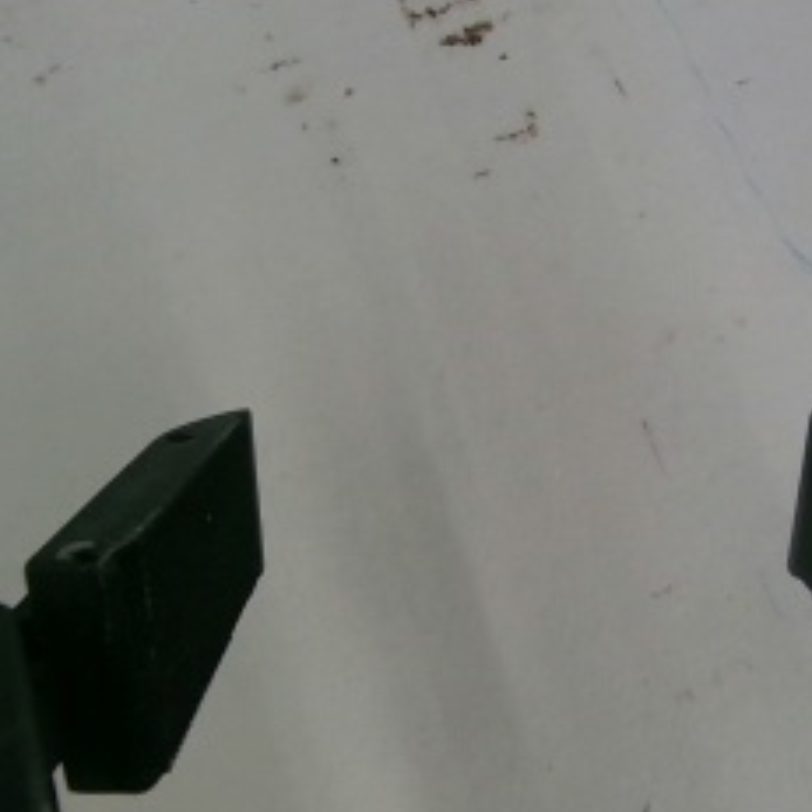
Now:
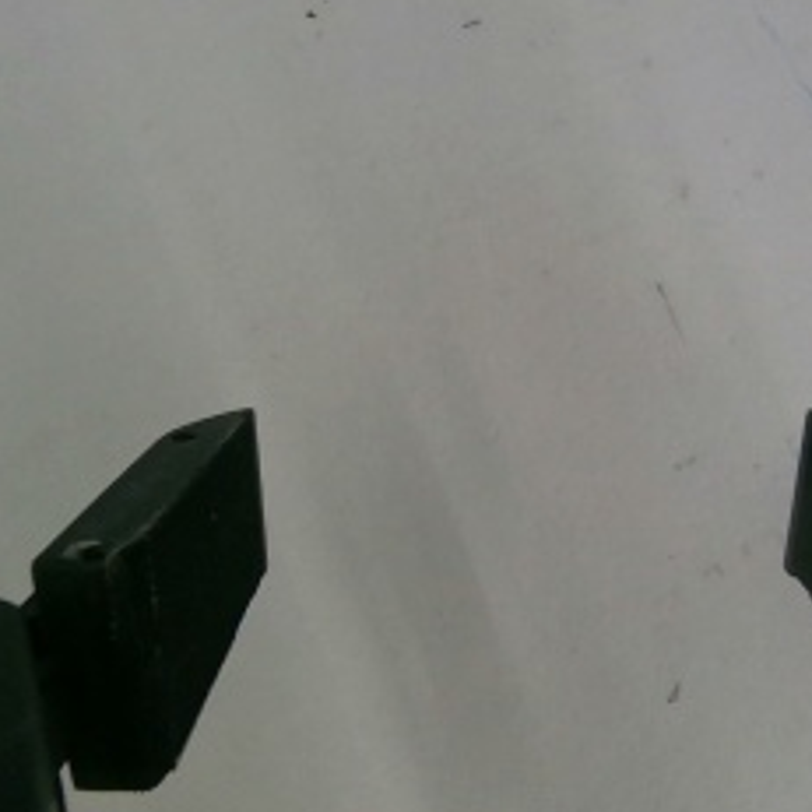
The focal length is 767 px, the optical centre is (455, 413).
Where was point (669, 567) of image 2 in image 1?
[643, 691]
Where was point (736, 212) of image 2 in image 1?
[718, 356]
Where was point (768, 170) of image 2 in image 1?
[748, 318]
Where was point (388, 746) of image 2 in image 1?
out of view
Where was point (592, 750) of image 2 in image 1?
out of view
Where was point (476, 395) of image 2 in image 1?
[468, 519]
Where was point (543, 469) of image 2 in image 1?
[528, 592]
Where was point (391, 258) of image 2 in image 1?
[397, 387]
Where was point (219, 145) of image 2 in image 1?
[244, 277]
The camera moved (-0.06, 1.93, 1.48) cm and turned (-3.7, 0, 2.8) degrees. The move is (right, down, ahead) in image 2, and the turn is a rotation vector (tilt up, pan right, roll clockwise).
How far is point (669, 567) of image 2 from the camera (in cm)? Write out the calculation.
Match in image 1: (643, 691)
Lens distortion: small
Without the rotation = (643, 691) rotated by (3.7, 0, -2.8) degrees = (651, 627)
Parallax in y = 627 − 567 = 60 px
Pixels from centre = 627 − 413 = 214 px
Depth = (focal length × move down − pixels from centre × move ahead) / parallax = (767 × 1.93 − 214 × 1.48) / 60 = (1480.31 − 316.72) / 60 = 1163.59 / 60 = 19.4 cm
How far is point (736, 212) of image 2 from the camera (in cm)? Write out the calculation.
Match in image 1: (718, 356)
Lens distortion: small
Without the rotation = (718, 356) rotated by (3.7, 0, -2.8) degrees = (716, 293)
Parallax in y = 293 − 212 = 81 px
Pixels from centre = 293 − 413 = -120 px
Depth = (focal length × move down − pixels from centre × move ahead) / parallax = (767 × 1.93 − (-120) × 1.48) / 81 = (1480.31 − (-177.6)) / 81 = 1657.91 / 81 = 20.5 cm
